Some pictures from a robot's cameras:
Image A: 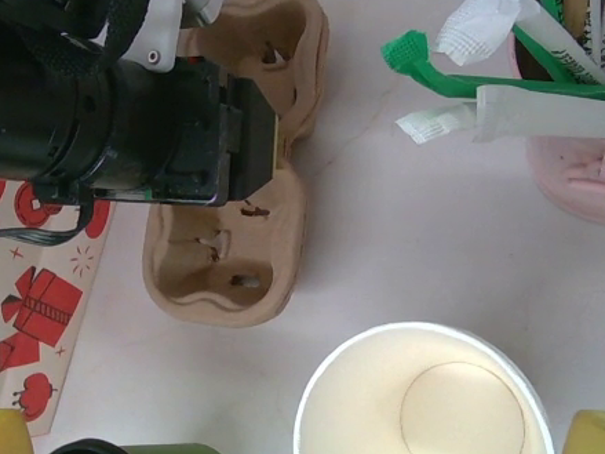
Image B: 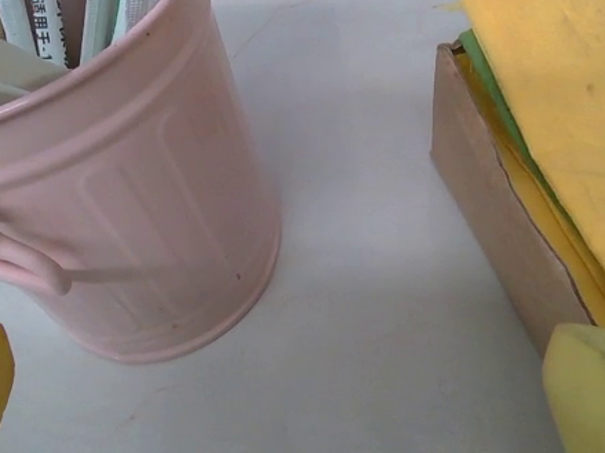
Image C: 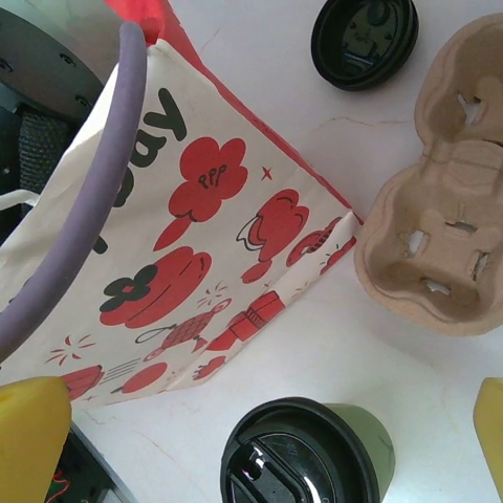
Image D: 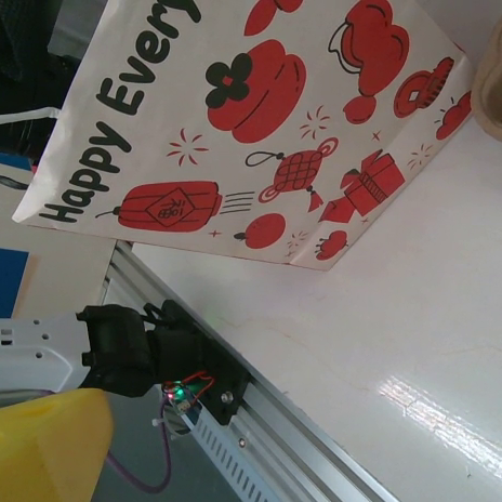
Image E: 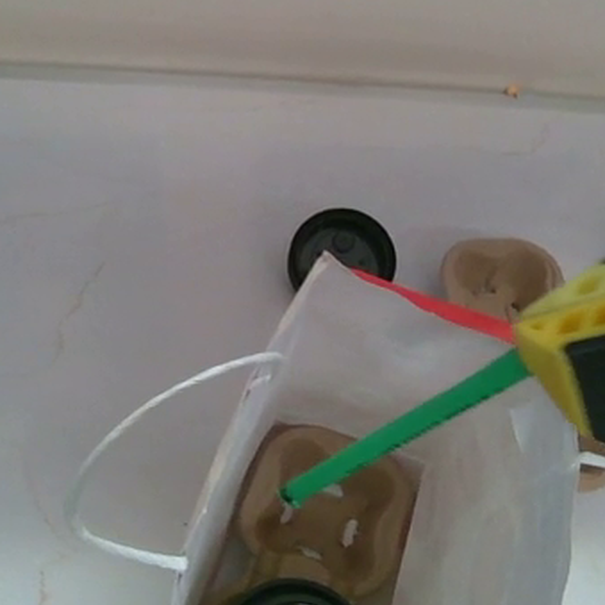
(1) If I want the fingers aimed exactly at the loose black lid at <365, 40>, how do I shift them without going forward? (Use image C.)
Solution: right: 8.2 cm and up: 7.7 cm
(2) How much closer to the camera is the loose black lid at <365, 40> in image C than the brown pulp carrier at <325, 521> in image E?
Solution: 15.0 cm
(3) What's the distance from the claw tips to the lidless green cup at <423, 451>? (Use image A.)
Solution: 20.8 cm
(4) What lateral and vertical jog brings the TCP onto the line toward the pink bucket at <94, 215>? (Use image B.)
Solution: left: 4.1 cm and up: 0.7 cm
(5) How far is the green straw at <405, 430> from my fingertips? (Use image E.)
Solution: 21.2 cm
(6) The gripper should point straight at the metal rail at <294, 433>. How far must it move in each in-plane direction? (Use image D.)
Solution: left: 2.2 cm and down: 26.6 cm
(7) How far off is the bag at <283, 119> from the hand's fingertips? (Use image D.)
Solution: 19.2 cm
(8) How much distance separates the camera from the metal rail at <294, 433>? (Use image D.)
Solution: 41.5 cm
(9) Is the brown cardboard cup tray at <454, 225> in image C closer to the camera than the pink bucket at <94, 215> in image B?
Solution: no
